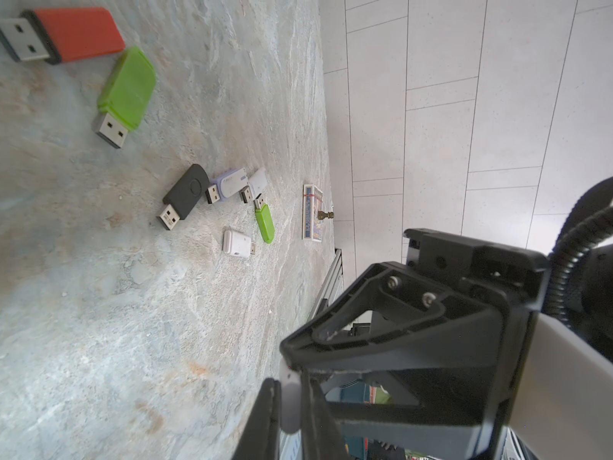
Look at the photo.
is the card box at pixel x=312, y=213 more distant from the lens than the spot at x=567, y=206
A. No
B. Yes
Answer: A
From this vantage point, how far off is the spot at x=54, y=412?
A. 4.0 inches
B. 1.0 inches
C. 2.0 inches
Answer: A
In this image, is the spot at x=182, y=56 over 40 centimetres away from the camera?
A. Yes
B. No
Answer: B
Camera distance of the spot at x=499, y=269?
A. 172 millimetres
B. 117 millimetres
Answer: B
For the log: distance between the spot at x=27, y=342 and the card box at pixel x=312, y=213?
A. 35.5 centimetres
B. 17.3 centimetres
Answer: A
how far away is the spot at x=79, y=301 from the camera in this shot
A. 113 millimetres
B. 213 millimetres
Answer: A
